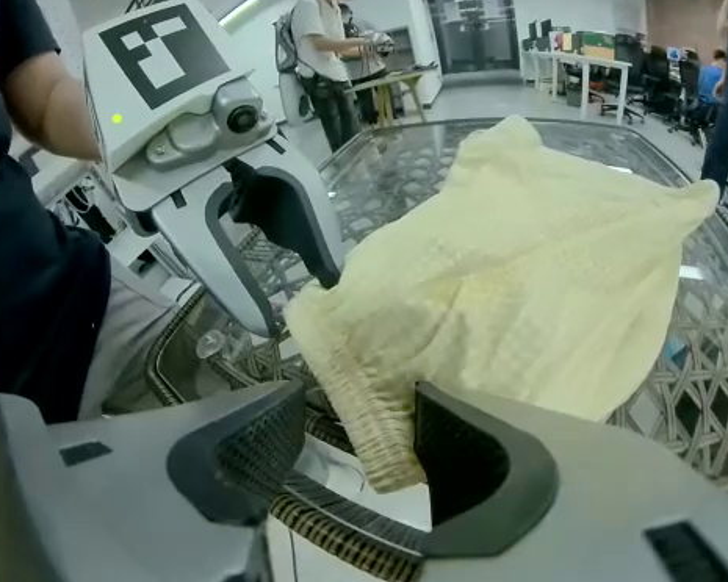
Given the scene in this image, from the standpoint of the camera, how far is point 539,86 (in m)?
2.787

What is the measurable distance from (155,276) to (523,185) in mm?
1825

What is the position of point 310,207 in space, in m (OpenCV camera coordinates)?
(-0.035, -0.055, 0.149)

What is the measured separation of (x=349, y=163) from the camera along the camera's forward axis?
15.88 inches

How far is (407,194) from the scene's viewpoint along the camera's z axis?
29.4cm

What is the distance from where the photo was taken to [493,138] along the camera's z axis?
22.5cm

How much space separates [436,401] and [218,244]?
5.03 inches

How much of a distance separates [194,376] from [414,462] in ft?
0.663

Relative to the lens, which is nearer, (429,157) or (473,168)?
(473,168)

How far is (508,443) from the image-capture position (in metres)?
0.057

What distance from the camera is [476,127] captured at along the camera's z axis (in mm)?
385

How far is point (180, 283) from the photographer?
1.226 metres

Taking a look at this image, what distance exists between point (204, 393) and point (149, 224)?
0.145 metres

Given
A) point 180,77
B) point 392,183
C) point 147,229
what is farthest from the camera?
point 392,183

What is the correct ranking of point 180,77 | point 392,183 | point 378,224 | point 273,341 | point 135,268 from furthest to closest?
point 135,268, point 392,183, point 378,224, point 273,341, point 180,77

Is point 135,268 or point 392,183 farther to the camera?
point 135,268

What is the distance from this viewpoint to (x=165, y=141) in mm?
83

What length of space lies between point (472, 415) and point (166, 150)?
176 millimetres

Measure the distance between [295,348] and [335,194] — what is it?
0.246 m

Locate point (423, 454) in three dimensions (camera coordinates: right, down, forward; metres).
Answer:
(0.027, 0.073, 0.095)

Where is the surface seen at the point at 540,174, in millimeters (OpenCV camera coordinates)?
(185, -116, 198)

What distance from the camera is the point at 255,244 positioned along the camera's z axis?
29.9cm
